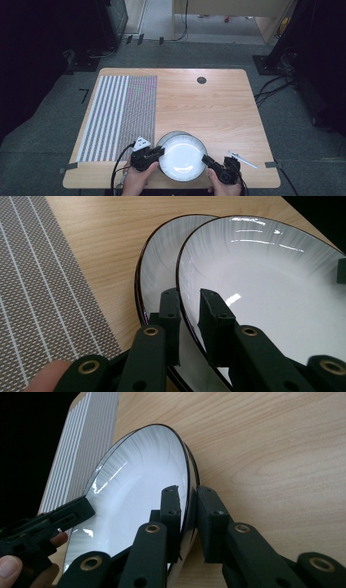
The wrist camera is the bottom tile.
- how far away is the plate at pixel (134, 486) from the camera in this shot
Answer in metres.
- ~0.203 m
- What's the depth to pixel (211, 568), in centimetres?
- ~14.4 cm
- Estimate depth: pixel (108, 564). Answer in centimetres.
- ~5.4 cm
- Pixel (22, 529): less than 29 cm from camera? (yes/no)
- Yes
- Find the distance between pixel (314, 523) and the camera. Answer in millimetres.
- ~112 mm
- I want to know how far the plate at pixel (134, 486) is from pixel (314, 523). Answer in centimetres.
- ~16.3 cm
